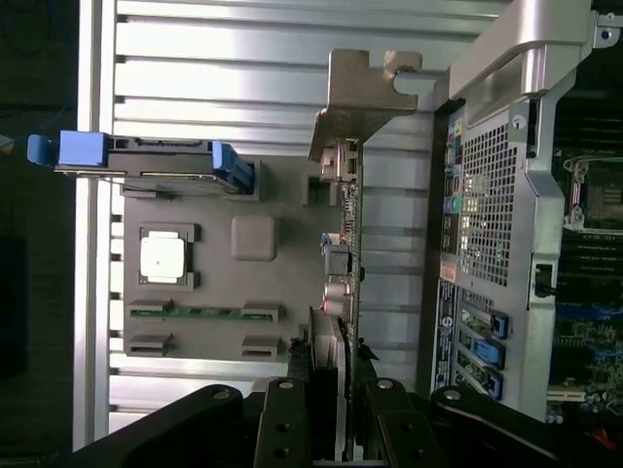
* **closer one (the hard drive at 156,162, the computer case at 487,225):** the hard drive
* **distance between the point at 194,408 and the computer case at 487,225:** 0.254 metres
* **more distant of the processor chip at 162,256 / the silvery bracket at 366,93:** the processor chip
